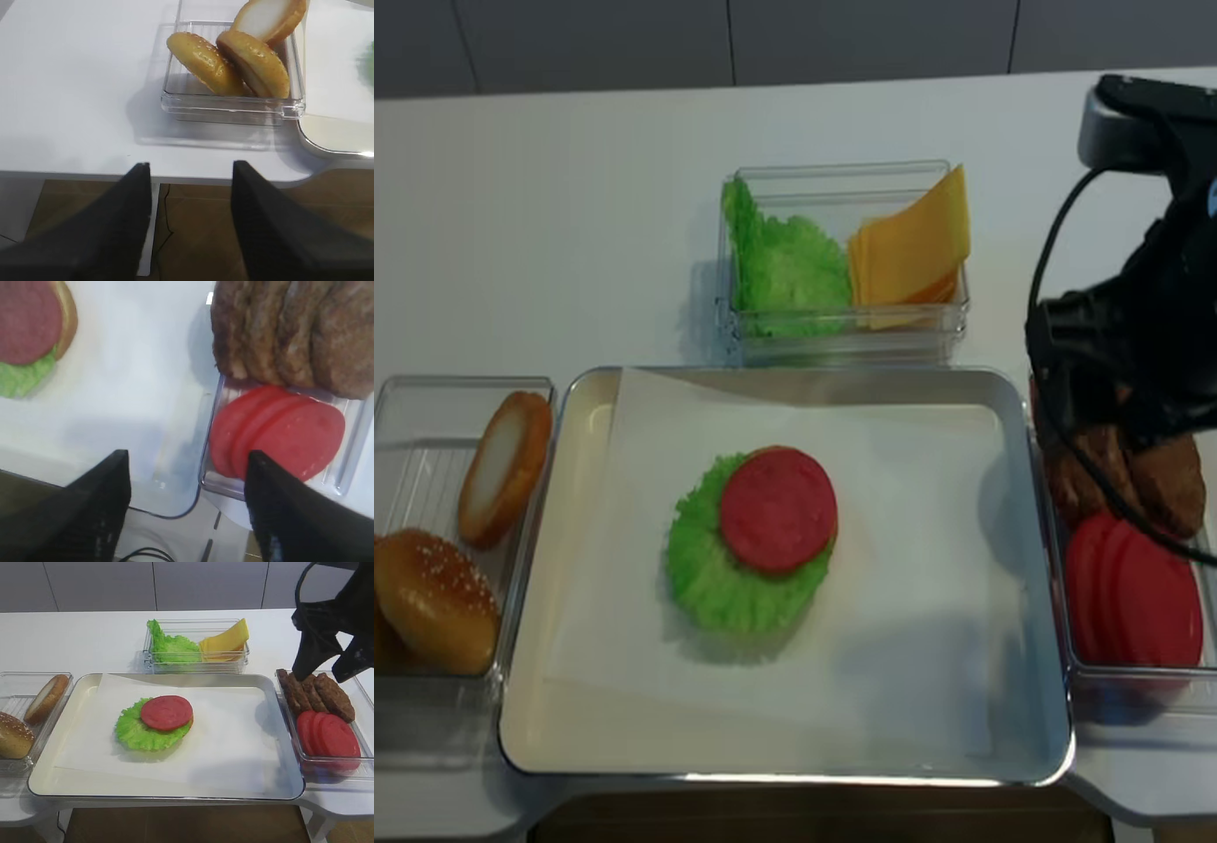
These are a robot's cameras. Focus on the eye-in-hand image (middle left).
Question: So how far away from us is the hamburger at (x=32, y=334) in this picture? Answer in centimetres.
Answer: 25.4 centimetres.

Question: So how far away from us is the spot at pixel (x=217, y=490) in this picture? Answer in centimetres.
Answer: 23.2 centimetres.

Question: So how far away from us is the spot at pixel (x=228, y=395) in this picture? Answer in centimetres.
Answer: 21.9 centimetres.

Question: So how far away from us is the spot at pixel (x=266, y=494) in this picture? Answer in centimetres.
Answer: 9.7 centimetres.

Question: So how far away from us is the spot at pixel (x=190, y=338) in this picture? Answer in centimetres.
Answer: 25.6 centimetres.

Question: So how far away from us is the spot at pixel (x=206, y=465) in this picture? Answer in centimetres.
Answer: 23.7 centimetres.

